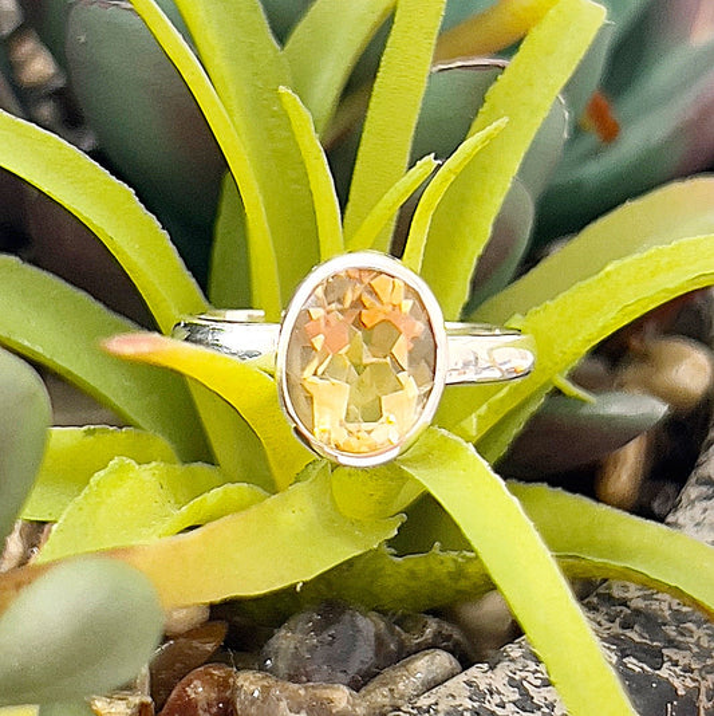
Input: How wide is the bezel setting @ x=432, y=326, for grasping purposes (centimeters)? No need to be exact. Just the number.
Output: 1
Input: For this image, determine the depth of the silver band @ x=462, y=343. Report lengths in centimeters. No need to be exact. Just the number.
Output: 9
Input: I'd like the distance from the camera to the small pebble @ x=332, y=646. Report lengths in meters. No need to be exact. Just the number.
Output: 0.09
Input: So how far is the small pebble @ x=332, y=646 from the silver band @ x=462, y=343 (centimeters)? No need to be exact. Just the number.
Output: 2
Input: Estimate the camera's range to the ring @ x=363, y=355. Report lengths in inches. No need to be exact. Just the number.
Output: 3
